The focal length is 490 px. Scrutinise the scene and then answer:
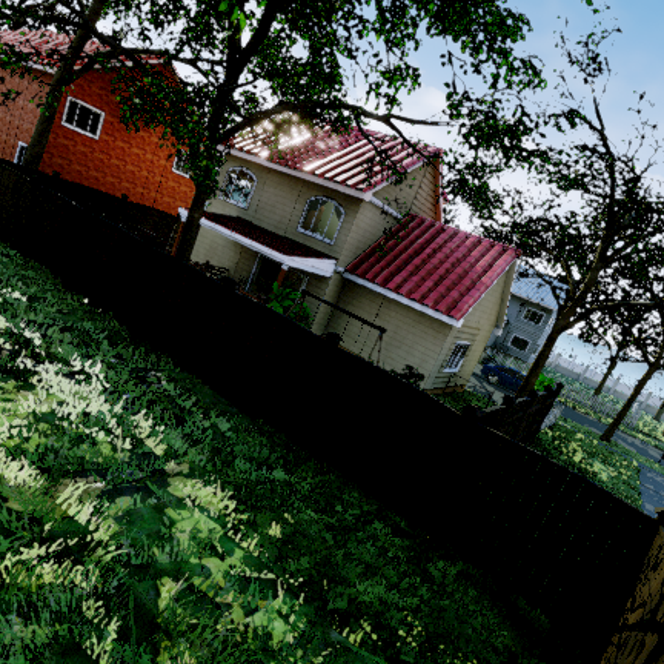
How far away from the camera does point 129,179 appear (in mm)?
28725

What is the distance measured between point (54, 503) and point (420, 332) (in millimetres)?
14937

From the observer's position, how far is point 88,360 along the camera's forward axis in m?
10.4

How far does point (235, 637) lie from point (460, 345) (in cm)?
1805

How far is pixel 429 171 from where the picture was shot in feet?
74.4

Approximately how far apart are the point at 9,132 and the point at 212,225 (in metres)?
16.0

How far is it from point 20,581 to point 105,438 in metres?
3.33

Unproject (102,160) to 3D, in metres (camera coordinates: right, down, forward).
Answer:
(-12.60, -9.35, 27.03)

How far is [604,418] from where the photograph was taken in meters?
36.1

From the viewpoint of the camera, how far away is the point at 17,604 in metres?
4.43

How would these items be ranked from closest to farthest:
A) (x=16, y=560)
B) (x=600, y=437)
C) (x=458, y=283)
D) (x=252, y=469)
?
1. (x=16, y=560)
2. (x=252, y=469)
3. (x=458, y=283)
4. (x=600, y=437)

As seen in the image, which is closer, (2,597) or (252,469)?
(2,597)

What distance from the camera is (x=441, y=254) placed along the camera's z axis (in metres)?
20.4

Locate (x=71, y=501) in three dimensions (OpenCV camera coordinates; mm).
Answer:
(-3227, 2107, 5895)

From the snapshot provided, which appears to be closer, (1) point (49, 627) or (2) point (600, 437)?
(1) point (49, 627)

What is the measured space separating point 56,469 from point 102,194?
19.2m

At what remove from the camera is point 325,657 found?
518cm

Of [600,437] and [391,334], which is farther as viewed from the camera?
[600,437]

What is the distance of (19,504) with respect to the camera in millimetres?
5620

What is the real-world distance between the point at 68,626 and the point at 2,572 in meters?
0.92

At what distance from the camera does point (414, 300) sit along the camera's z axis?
18.9m

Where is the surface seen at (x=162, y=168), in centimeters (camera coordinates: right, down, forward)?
(-1035, -991, 3012)

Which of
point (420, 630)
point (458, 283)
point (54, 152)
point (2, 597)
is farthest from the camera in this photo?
point (54, 152)
